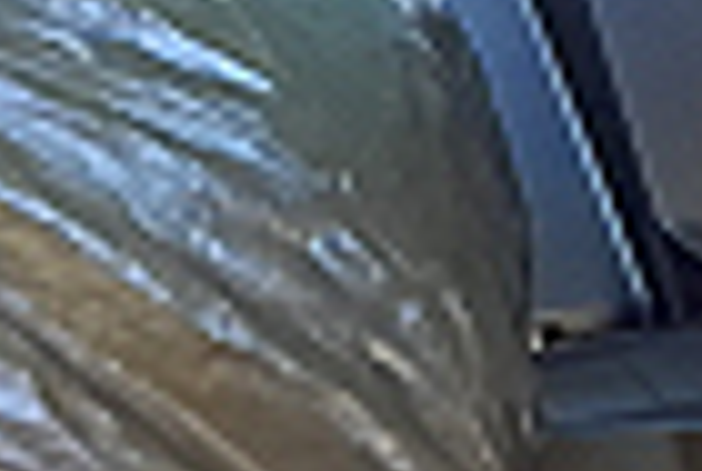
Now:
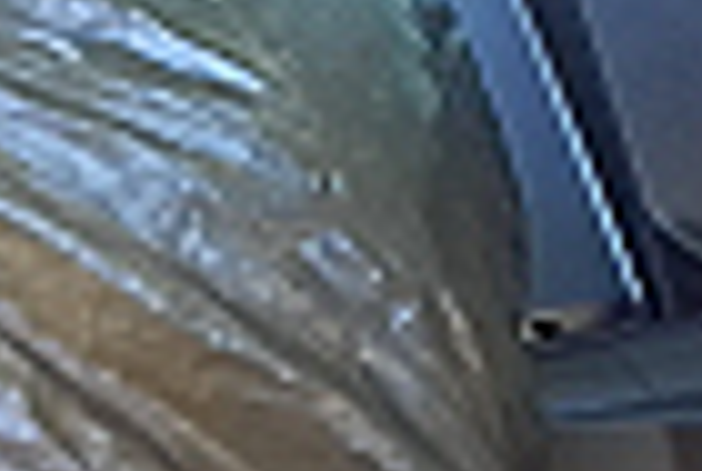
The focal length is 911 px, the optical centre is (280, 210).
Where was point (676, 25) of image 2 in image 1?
[686, 29]
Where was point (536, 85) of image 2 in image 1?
[546, 92]
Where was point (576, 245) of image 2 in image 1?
[583, 249]
